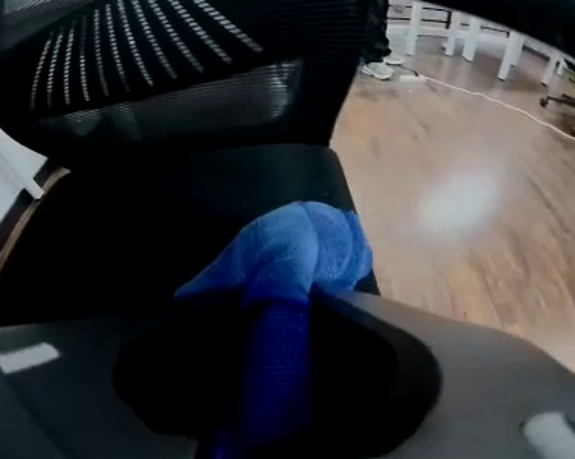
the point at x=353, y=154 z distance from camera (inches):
38
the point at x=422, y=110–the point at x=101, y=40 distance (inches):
58
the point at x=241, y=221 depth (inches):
9
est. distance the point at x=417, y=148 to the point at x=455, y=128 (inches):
13
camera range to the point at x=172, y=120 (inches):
9
